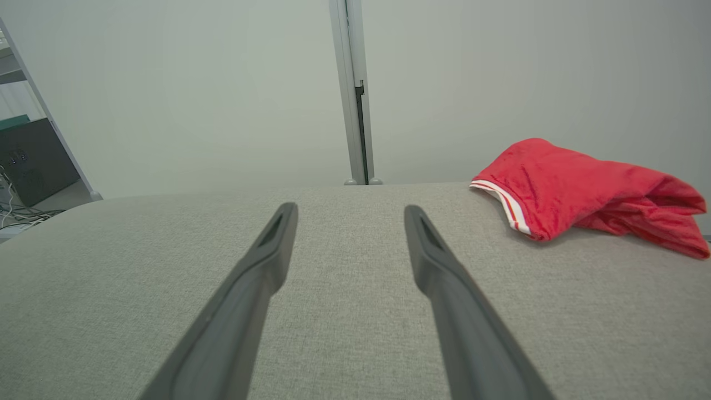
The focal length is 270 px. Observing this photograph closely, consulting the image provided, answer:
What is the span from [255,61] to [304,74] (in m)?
0.129

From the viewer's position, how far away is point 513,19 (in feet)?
1.796

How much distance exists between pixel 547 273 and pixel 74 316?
455mm

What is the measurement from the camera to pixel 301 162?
78.1cm

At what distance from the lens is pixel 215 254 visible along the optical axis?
1.038ft

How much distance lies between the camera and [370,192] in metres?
0.441

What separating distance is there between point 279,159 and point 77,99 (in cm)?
68.4

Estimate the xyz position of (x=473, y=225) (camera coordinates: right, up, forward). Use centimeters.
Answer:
(14.2, -3.6, 31.9)

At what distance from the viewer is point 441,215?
1.126 feet

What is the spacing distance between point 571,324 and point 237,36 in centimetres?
80.2

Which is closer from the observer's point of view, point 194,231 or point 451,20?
point 194,231

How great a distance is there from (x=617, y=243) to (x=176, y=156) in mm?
1026

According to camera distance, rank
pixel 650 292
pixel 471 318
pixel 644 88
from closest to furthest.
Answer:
pixel 471 318
pixel 650 292
pixel 644 88

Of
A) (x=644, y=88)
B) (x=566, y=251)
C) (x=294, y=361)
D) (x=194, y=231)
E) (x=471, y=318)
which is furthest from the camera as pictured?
(x=644, y=88)

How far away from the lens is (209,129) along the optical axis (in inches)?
30.90

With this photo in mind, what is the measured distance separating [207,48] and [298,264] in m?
0.673

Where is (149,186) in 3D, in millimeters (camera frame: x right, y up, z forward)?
(-703, 26, 928)

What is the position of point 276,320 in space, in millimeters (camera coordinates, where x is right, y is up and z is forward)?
(-64, -106, 227)

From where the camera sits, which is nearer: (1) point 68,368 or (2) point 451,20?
(1) point 68,368

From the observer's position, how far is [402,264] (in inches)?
10.66

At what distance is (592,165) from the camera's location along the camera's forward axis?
30.2cm

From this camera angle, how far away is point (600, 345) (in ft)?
0.604

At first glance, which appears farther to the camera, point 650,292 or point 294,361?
point 650,292
